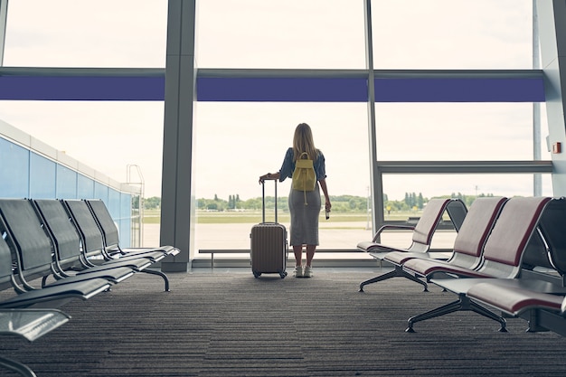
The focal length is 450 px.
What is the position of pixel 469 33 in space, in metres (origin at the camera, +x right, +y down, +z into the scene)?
(2.23, -1.85, 5.33)

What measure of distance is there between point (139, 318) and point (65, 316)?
1119 mm

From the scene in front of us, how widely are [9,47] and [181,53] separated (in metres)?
2.00

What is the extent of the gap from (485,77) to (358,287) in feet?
10.1

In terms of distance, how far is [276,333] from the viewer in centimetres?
225

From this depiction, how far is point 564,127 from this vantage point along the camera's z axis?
15.8ft

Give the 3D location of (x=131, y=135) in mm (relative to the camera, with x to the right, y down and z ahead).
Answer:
(-1749, -616, 5148)

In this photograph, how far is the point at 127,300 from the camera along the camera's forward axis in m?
3.09

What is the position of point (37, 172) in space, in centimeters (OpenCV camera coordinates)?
(-285, -19, 518)

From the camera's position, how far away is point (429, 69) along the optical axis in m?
5.11

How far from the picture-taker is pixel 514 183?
5.07m

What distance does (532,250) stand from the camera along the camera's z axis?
2506 mm

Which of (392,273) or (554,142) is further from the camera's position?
(554,142)

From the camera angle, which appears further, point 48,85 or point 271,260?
point 48,85

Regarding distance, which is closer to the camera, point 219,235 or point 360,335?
point 360,335

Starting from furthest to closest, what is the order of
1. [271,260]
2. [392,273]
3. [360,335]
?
[271,260]
[392,273]
[360,335]

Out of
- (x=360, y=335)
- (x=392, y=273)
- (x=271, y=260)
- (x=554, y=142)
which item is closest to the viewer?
(x=360, y=335)

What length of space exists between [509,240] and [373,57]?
3382mm

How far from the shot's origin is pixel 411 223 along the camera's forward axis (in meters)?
4.40

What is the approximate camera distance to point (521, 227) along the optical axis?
7.04 feet

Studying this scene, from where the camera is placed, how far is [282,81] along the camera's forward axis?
5098 mm

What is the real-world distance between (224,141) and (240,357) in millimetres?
3622

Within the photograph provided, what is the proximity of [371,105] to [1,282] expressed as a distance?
4.02 meters
